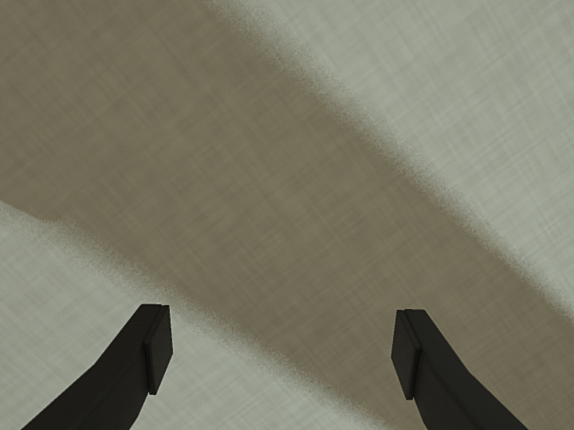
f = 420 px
What's the distance from my viewpoint to the spot at (267, 425)? Answer in millimeters. Format: JSON
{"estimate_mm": 162}
Estimate the camera's range to the spot at (477, 6). Answer in millimeters. Format: JSON
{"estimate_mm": 134}
Which has the lower depth value, the spot at (442, 172) or the spot at (76, 6)? Format: JSON
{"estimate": "spot at (76, 6)"}
For this image, determine the depth of the spot at (289, 271). Answer in millimeters. Format: JSON
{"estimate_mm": 148}
I need the depth offset of the spot at (545, 384) relative to the spot at (123, 154), please. Answer in millimeters. Format: JSON
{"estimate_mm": 35}
